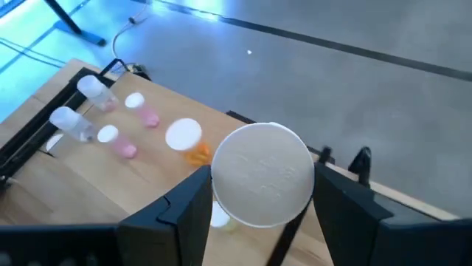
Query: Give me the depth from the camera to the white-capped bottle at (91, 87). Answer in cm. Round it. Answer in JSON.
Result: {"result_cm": 38}
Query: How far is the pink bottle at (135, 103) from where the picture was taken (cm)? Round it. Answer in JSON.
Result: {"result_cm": 34}
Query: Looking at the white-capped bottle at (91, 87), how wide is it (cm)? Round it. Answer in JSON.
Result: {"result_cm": 4}
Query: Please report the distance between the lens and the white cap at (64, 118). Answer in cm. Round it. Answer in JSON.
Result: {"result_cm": 35}
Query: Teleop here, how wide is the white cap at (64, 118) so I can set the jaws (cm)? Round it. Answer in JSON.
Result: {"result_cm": 4}
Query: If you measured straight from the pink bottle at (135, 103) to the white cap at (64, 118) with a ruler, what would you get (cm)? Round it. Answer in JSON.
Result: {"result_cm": 12}
